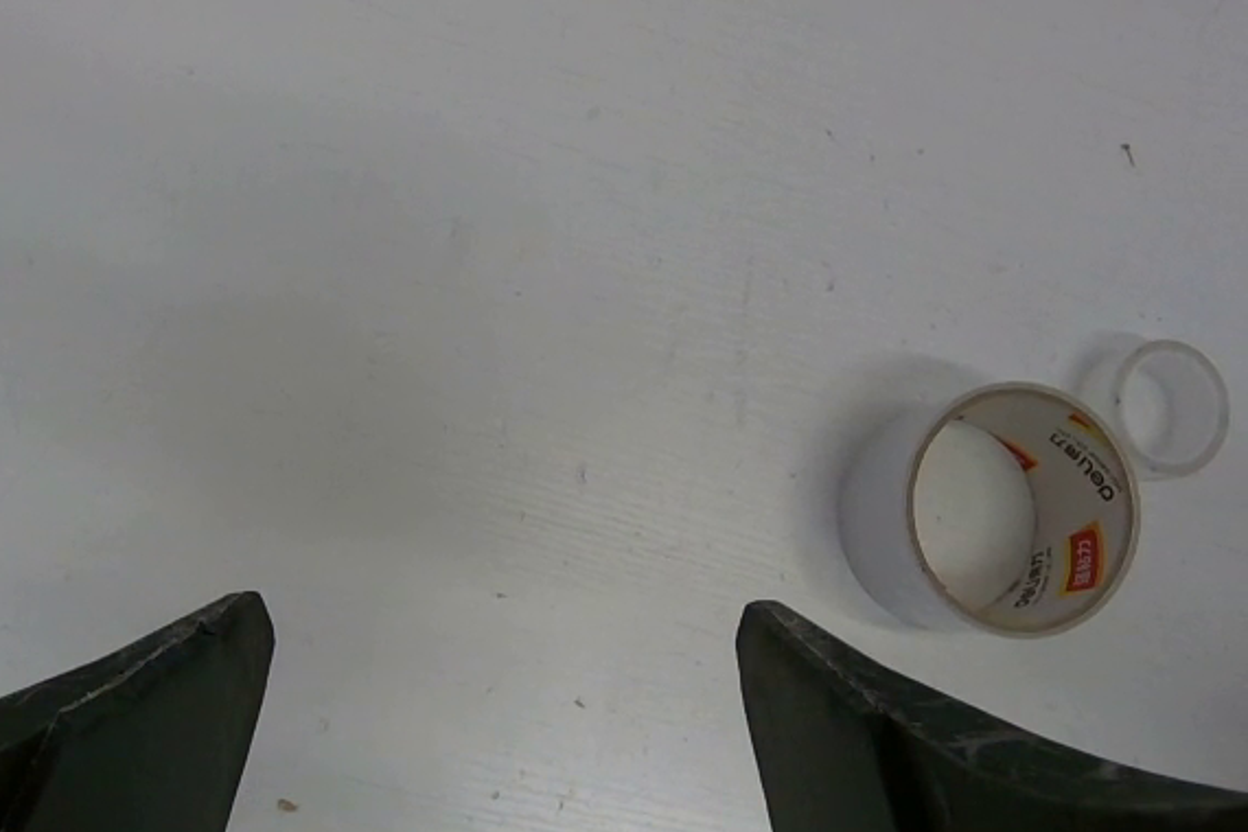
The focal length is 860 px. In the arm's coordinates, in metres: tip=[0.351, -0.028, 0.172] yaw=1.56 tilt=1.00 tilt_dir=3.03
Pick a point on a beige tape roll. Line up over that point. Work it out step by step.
Beige tape roll: pixel (1019, 513)
Spot straight below the gripper: (453, 616)
Error right in the picture ≈ 0.216 m
Error up in the picture ≈ 0.038 m
Picture right, in the arm's axes = (cos(yaw), sin(yaw)) = (cos(1.56), sin(1.56)) = (0.011, 1.000)
Picture up, in the arm's axes = (-sin(yaw), cos(yaw)) = (-1.000, 0.011)
Move = error right × picture right + error up × picture up = 0.216 × (0.011, 1.000) + 0.038 × (-1.000, 0.011) = (-0.036, 0.216) m
New position = tip + move = (0.351, -0.028) + (-0.036, 0.216) = (0.315, 0.188) m
Distance to move = √((-0.036)² + 0.216²) = 0.219 m
Lined up already (within 0.02 m)? 0.219 ≥ 0.02, so no
